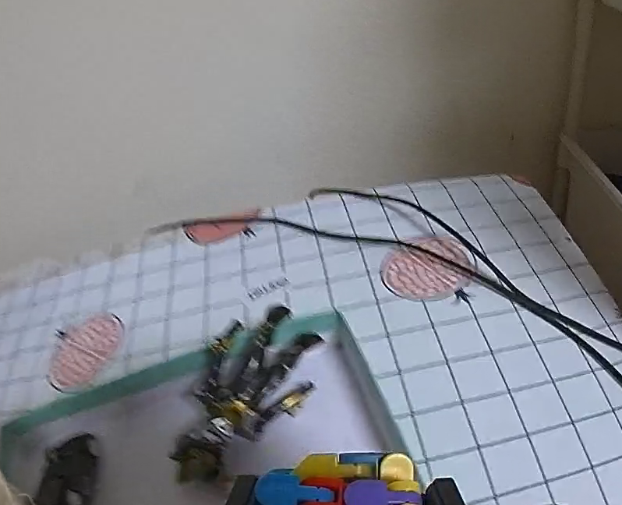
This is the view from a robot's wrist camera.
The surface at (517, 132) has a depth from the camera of forty-six centimetres.
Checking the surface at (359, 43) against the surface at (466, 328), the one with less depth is the surface at (466, 328).
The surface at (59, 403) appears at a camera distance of twenty-five centimetres.
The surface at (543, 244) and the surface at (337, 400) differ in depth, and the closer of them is the surface at (337, 400).
